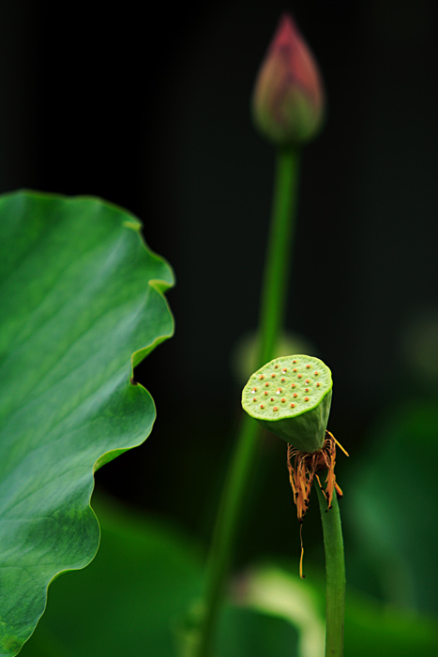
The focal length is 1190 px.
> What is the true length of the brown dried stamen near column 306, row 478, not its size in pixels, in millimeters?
115 millimetres
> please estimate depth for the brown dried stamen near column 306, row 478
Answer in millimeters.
949 millimetres
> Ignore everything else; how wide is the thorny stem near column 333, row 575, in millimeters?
13 millimetres
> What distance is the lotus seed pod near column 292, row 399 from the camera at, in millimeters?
917 millimetres
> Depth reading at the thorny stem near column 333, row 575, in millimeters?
920 millimetres
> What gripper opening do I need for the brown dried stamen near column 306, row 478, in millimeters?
41 millimetres
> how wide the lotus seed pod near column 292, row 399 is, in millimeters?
77 millimetres
